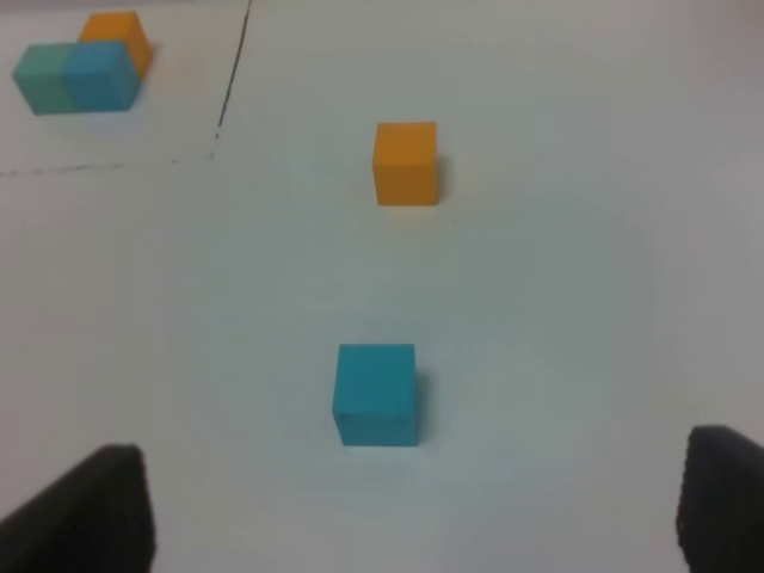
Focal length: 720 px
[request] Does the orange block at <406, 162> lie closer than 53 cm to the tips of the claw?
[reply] Yes
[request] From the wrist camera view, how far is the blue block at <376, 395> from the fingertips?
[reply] 9.6 in from the fingertips.
